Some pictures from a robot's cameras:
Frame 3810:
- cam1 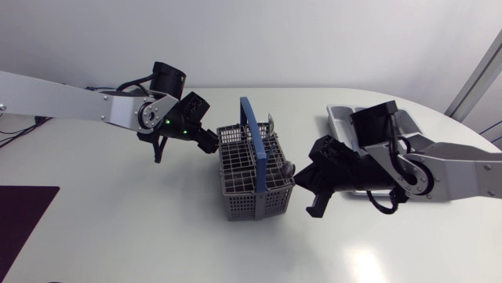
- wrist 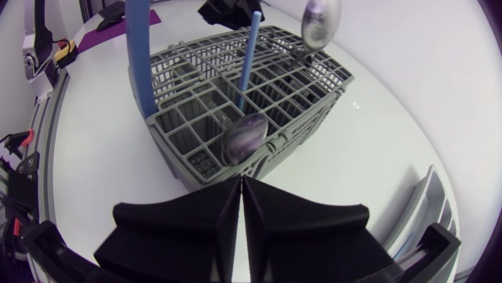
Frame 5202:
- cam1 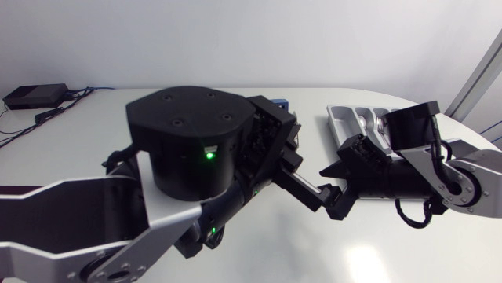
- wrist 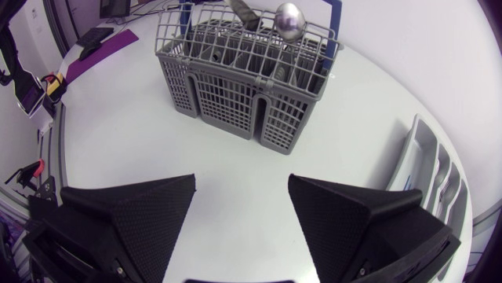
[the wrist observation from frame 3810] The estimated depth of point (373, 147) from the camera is twenty-eight centimetres.
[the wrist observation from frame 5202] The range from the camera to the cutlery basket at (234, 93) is twenty centimetres.
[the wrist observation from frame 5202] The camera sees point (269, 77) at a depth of seventeen centimetres.
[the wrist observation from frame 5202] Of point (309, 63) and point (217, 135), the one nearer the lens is point (309, 63).
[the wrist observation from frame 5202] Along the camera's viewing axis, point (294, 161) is twenty-five centimetres out.
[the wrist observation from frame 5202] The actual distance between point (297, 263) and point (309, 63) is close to twenty-five centimetres.
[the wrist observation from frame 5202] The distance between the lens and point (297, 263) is seventeen centimetres.
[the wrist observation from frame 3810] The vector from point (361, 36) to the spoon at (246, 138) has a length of sixty-six centimetres.
